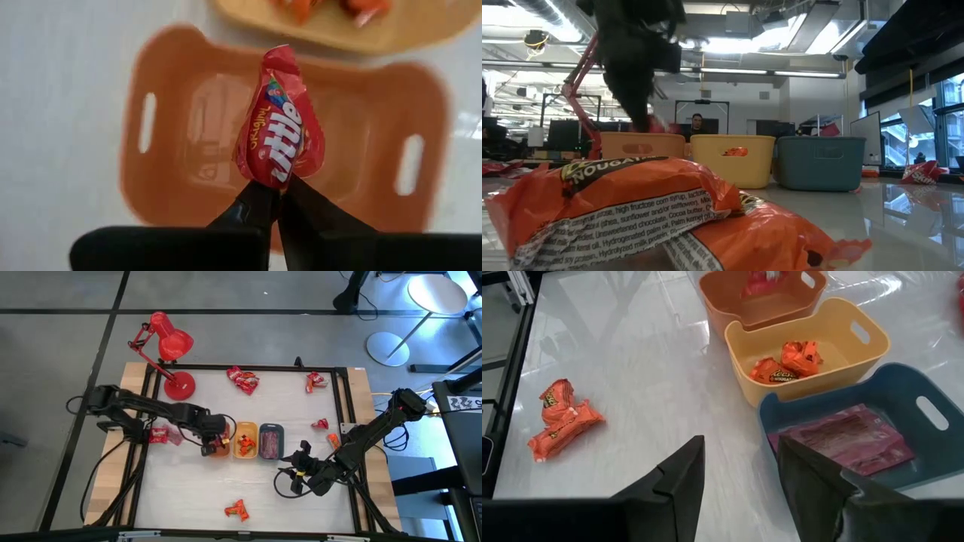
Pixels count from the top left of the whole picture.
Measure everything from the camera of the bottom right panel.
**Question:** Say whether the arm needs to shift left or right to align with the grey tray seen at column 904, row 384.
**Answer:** Confirmed: right.

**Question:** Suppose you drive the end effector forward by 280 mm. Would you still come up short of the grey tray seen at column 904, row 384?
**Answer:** No.

